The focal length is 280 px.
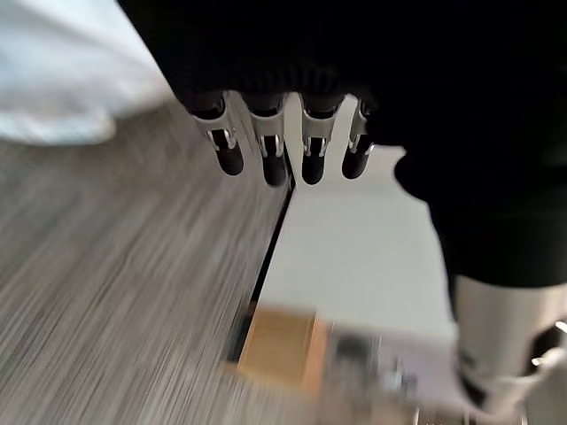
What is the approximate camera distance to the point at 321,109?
125 mm

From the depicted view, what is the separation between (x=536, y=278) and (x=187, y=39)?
0.504ft

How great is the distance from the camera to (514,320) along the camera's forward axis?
13.3 centimetres

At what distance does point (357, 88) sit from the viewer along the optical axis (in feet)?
0.265

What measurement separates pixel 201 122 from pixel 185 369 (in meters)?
1.003

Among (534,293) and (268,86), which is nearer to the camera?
(268,86)

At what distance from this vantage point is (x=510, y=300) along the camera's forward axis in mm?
128

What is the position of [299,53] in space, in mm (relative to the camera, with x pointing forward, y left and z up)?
(73, -2, 46)

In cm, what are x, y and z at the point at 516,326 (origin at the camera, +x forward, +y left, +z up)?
(13.4, -11.0, -4.7)

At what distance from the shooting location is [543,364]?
14.3 cm

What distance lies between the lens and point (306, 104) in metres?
0.124

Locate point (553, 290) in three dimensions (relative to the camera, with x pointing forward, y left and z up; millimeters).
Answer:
(118, -113, -27)

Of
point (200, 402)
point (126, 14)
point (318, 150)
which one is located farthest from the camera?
point (200, 402)

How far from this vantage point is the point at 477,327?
14.9 centimetres

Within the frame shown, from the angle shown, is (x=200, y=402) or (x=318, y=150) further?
(x=200, y=402)

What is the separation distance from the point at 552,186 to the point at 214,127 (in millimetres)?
135

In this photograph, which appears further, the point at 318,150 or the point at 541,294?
the point at 318,150

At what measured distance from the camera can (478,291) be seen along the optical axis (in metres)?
0.136

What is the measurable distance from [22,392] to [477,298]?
2.778 feet

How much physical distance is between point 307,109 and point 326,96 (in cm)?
5.3

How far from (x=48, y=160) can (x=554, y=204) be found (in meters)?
0.826

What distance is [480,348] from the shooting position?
157mm

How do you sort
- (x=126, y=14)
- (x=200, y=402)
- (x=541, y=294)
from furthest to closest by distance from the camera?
(x=200, y=402), (x=541, y=294), (x=126, y=14)
